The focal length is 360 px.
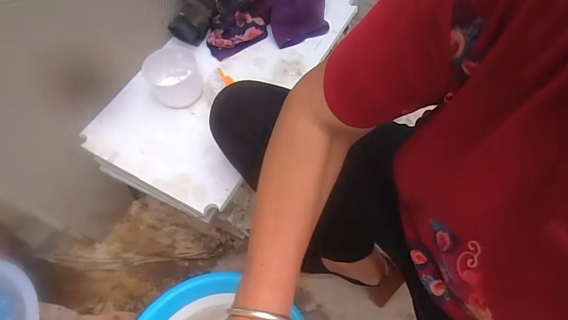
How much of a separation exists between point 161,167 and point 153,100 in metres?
0.155

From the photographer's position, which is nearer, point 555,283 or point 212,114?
point 555,283

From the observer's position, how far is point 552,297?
24.0cm

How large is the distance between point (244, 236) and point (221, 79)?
32.7cm

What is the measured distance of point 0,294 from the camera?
0.619 meters

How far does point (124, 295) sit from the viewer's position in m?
0.793

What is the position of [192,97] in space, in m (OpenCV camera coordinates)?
(-0.187, -0.128, 0.734)

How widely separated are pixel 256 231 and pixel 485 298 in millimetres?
204

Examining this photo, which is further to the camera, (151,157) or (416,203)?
(151,157)

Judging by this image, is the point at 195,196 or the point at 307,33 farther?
the point at 307,33

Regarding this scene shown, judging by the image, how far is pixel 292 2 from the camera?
0.754 metres

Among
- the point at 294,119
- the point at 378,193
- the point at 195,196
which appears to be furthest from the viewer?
the point at 195,196

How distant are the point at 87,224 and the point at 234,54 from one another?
0.503 m

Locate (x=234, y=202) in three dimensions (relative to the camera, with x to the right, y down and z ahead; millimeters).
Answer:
(-99, 85, 723)

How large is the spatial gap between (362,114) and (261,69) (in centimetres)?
50.5

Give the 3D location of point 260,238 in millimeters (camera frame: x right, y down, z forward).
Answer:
(-23, 75, 347)

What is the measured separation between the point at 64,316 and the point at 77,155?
0.311m

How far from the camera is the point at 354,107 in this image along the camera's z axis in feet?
0.982

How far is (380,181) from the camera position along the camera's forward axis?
21.75 inches

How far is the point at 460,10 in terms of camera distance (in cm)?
21.1

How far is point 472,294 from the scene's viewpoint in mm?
307

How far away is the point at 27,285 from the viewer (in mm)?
624

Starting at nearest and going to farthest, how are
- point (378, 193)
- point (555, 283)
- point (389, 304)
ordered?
point (555, 283) → point (378, 193) → point (389, 304)
